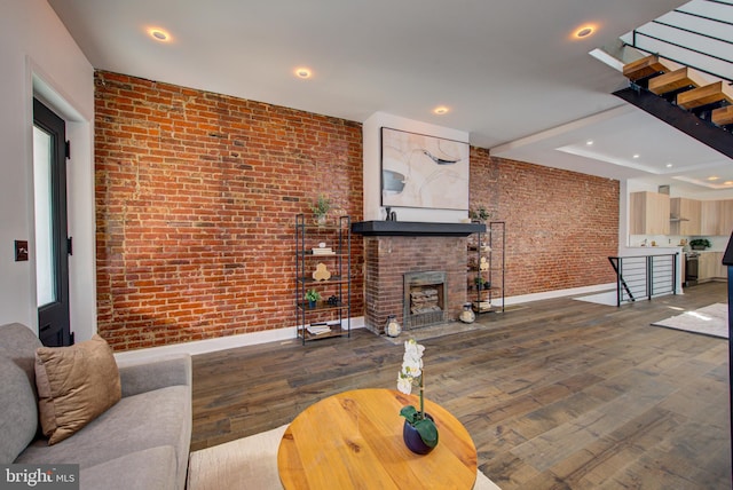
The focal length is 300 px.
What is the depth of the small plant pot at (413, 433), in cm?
121.3
